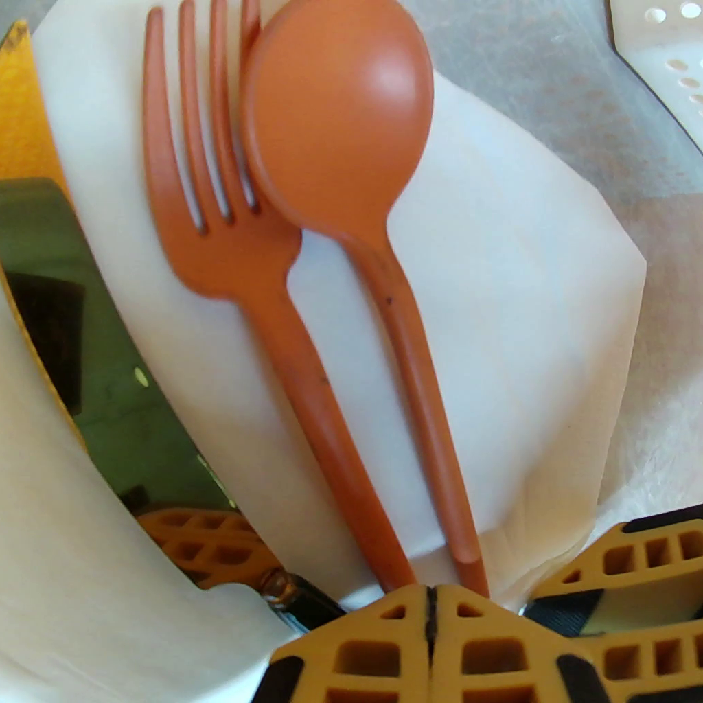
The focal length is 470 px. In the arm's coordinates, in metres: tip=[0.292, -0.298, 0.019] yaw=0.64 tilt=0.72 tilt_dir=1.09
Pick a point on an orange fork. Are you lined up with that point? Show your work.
Orange fork: pixel (239, 257)
Spot straight below the gripper: (386, 575)
Gap right in the image ≈ -0.028 m
Gap up in the image ≈ 0.067 m
Image right, in the arm's axes = (cos(yaw), sin(yaw)) = (cos(0.64), sin(0.64)) = (0.802, 0.597)
Image up, in the arm's axes = (-sin(yaw), cos(yaw)) = (-0.597, 0.802)
Move = gap right × image right + gap up × image up = -0.028 × (0.802, 0.597) + 0.067 × (-0.597, 0.802) = (-0.062, 0.037) m
Target = tip + move = (0.292, -0.298) + (-0.062, 0.037) = (0.230, -0.261) m
Distance to move = √((-0.062)² + 0.037²) = 0.072 m
Lined up (within 0.02 m)? 0.072 ≥ 0.02, so no
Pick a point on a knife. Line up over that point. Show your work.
Knife: pixel (93, 367)
Spot straight below the gripper: (386, 575)
Gap right in the image ≈ -0.051 m
Gap up in the image ≈ 0.052 m
Image right, in the arm's axes = (cos(yaw), sin(yaw)) = (cos(0.64), sin(0.64)) = (0.802, 0.597)
Image up, in the arm's axes = (-sin(yaw), cos(yaw)) = (-0.597, 0.802)
Move = gap right × image right + gap up × image up = -0.051 × (0.802, 0.597) + 0.052 × (-0.597, 0.802) = (-0.072, 0.011) m
Target = tip + move = (0.292, -0.298) + (-0.072, 0.011) = (0.220, -0.287) m
Distance to move = √((-0.072)² + 0.011²) = 0.073 m
Lined up before the move (within 0.02 m)? 0.073 ≥ 0.02, so no
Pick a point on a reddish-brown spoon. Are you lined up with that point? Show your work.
Reddish-brown spoon: pixel (336, 99)
Spot straight below the gripper: (386, 575)
Gap right in the image ≈ -0.016 m
Gap up in the image ≈ 0.092 m
Image right, in the arm's axes = (cos(yaw), sin(yaw)) = (cos(0.64), sin(0.64)) = (0.802, 0.597)
Image up, in the arm's axes = (-sin(yaw), cos(yaw)) = (-0.597, 0.802)
Move = gap right × image right + gap up × image up = -0.016 × (0.802, 0.597) + 0.092 × (-0.597, 0.802) = (-0.068, 0.064) m
Target = tip + move = (0.292, -0.298) + (-0.068, 0.064) = (0.224, -0.234) m
Distance to move = √((-0.068)² + 0.064²) = 0.093 m
Lined up (within 0.02 m)? 0.093 ≥ 0.02, so no
